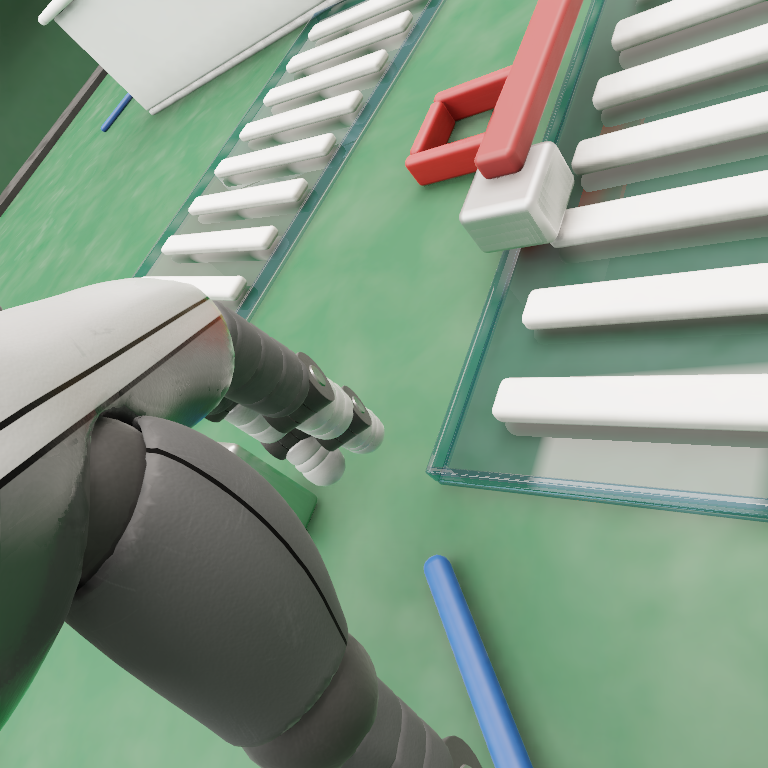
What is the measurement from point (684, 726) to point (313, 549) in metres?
0.119

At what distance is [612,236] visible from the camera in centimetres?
25.0

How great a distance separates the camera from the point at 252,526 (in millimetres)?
87

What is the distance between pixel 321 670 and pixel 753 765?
4.57 inches

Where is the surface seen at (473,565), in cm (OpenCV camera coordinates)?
(2.9, 5.9, 21.9)

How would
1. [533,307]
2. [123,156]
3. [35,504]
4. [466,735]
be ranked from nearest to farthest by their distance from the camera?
[35,504] → [466,735] → [533,307] → [123,156]

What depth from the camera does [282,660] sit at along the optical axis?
0.290 ft

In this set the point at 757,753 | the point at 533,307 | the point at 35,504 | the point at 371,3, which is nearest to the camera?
the point at 35,504

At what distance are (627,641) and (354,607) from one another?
0.317ft

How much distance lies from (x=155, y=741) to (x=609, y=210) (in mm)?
267

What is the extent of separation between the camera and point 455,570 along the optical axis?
0.728ft

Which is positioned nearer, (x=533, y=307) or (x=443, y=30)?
(x=533, y=307)

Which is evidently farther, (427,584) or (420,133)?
(420,133)

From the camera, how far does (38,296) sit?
2.269 feet

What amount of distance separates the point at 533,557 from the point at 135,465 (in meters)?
0.153

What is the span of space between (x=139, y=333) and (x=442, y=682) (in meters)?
0.152

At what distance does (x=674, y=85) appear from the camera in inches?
10.82

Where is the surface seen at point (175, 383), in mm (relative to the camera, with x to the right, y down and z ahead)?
(-32, 0, 104)

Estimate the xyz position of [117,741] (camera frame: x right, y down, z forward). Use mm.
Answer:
(-108, 145, 273)

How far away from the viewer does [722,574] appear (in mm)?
174

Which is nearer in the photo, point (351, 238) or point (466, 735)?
point (466, 735)

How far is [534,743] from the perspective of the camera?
0.179 metres

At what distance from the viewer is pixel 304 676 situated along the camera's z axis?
3.58 inches
